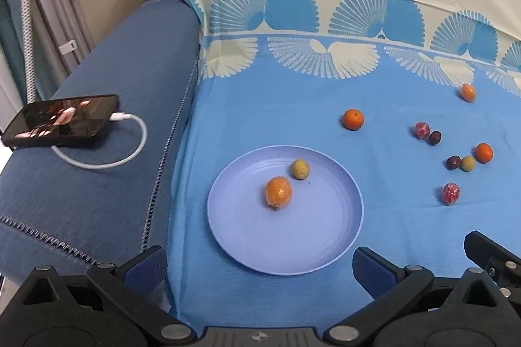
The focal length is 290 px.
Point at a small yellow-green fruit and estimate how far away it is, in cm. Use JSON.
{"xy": [300, 169], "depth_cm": 40.6}
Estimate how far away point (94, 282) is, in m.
0.077
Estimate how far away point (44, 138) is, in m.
0.248
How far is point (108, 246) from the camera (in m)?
0.248
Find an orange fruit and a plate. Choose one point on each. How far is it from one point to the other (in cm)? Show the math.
Orange fruit: at (279, 192), depth ≈ 37.0 cm
Plate: at (309, 242), depth ≈ 35.3 cm
Difference in the image plane ≈ 7.3 cm
Depth difference = 37.0 - 35.3 = 1.7 cm
Total distance = sqrt(difference in the image plane^2 + depth difference^2) = sqrt(7.3^2 + 1.7^2) = 7.5 cm
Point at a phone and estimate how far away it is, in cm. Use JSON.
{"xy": [61, 119], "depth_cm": 26.9}
